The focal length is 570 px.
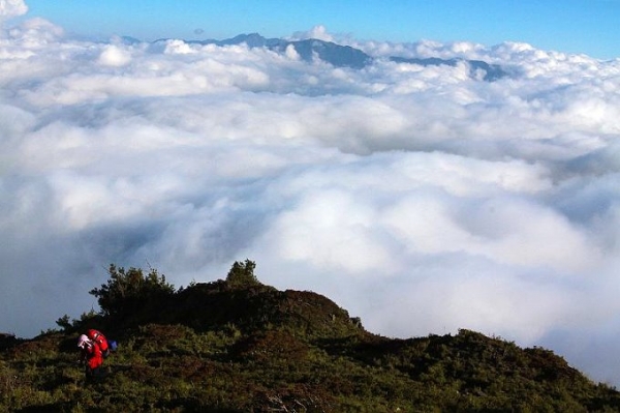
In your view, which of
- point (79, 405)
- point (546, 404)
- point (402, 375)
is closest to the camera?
point (79, 405)

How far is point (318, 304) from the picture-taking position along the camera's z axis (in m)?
28.9

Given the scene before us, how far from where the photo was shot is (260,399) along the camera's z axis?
1334 cm

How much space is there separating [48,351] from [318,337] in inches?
404

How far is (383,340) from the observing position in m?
24.0

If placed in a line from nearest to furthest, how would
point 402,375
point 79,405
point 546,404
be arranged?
point 79,405
point 546,404
point 402,375

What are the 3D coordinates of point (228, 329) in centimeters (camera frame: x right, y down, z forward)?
(-337, 511, 2377)

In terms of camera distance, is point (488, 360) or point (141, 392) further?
point (488, 360)

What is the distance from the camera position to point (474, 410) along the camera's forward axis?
47.9 feet

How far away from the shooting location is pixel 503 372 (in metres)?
18.9

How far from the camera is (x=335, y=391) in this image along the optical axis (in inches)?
597

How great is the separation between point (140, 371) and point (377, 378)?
274 inches

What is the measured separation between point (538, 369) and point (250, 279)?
20215 millimetres

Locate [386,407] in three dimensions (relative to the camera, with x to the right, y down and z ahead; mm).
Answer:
(1910, 4975, 14188)

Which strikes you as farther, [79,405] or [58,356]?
[58,356]

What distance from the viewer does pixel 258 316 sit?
82.8 feet

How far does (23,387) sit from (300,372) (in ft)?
25.0

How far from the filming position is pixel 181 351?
2042 centimetres

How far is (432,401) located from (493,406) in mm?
1639

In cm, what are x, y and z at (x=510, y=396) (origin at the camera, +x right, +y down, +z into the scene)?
(573, 543, 1631)

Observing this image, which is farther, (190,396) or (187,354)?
(187,354)

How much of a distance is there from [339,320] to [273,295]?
3443mm

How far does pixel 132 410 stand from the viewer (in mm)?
12773
